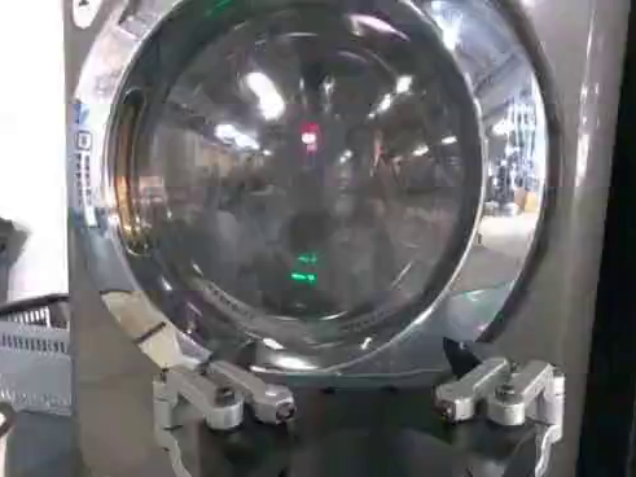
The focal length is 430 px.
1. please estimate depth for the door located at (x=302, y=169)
56.2 cm
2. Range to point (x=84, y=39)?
57.4 cm
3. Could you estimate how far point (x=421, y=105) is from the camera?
50.9 cm
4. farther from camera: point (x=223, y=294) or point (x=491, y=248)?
point (x=223, y=294)
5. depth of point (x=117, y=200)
53.6 cm
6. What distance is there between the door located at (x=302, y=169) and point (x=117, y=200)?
23.2 cm
